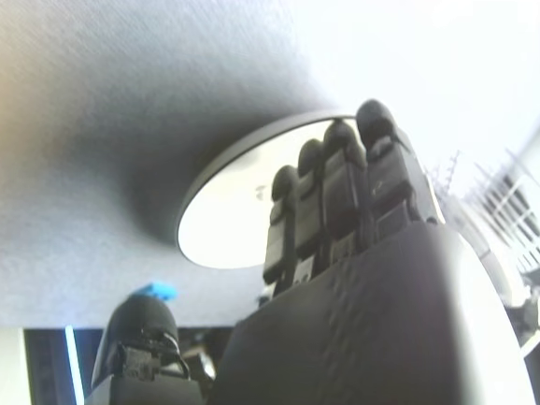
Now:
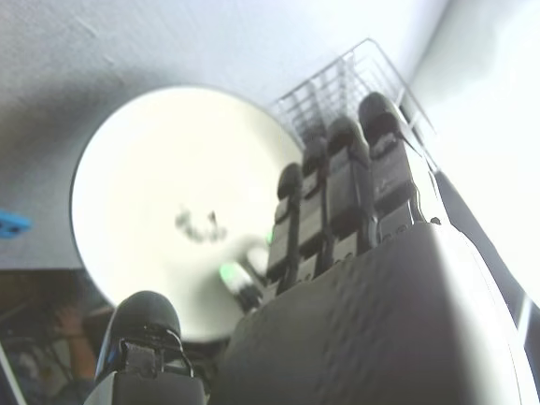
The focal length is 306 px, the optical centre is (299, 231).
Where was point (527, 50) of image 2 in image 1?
out of view
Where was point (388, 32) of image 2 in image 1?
[503, 120]
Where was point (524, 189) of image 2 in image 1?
out of view
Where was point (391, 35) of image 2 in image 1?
[506, 121]
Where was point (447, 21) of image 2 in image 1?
out of view
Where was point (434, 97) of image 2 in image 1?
out of view
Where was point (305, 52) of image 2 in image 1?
[424, 147]
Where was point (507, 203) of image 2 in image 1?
out of view
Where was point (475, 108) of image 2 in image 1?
out of view
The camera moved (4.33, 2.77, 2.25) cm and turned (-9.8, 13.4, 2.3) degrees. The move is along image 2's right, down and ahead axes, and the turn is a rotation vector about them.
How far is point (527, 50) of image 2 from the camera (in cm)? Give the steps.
Same point in image 1: out of view, so can't triangulate
Estimated depth ≈ 34.5 cm
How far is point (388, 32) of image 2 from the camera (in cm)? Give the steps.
Same point in image 1: (503, 120)
Lens distortion: small
With the camera's turn undone = (503, 120) rotated by (9.8, -13.4, -2.3) degrees = (418, 67)
Shift in y = 67 - 32 = 35 px
Pixels from centre = 67 - 231 = -164 px
Depth = (focal length × move down - pixels from centre × move ahead) / shift = (306 × 2.77 - (-164) × 2.25) / 35 = (847.62 - (-369)) / 35 = 1216.62 / 35 = 34.8 cm
